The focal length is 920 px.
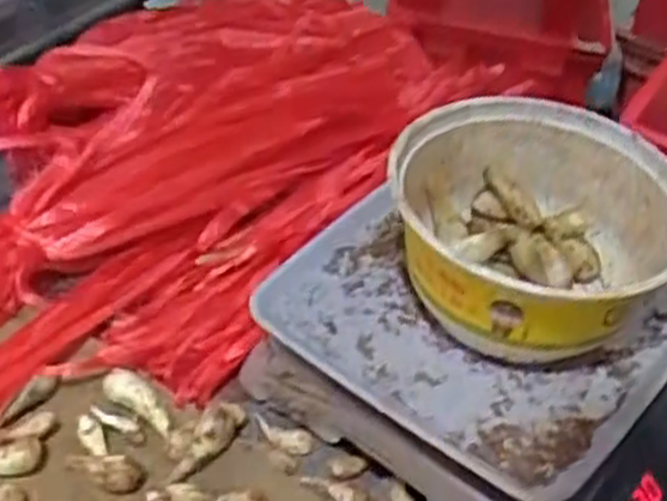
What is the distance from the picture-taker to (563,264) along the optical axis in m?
0.549

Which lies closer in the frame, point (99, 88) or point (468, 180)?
point (468, 180)

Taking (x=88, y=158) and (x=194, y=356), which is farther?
(x=88, y=158)

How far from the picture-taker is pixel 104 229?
669 millimetres

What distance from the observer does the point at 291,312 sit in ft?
1.770

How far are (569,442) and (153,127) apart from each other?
38.0cm

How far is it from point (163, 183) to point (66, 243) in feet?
0.266

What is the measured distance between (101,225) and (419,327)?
0.858 ft

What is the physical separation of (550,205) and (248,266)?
219mm

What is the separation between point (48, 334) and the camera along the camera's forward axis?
0.606 m

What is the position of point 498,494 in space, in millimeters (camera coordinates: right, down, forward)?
(86, 127, 478)

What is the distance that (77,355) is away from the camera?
1.987 feet

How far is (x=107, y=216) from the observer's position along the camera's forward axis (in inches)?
26.47

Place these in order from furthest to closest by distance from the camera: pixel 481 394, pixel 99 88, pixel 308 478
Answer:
pixel 99 88 → pixel 308 478 → pixel 481 394

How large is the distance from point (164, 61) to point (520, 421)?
1.327 feet

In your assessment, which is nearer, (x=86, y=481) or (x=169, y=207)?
(x=86, y=481)

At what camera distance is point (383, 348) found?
1.729 ft

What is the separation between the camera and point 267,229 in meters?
0.683

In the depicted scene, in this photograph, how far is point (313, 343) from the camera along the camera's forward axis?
1.733ft

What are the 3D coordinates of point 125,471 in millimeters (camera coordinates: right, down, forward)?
(-122, 129, 545)

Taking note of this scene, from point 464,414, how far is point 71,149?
379 mm

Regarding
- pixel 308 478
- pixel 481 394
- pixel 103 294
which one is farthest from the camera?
pixel 103 294

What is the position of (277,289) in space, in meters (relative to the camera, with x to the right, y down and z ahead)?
(-0.033, 0.023, 0.541)
